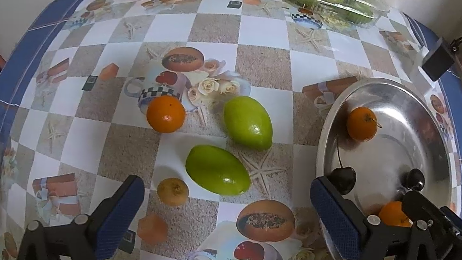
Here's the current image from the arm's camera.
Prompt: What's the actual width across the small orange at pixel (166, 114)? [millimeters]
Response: 35 mm

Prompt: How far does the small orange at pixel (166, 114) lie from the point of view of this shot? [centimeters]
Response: 17.7 cm

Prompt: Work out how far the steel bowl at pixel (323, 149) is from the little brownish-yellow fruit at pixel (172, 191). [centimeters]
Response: 13.1 cm

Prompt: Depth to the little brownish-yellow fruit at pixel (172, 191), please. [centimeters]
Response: 15.4 cm

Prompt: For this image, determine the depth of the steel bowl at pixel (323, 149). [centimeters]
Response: 15.5 cm

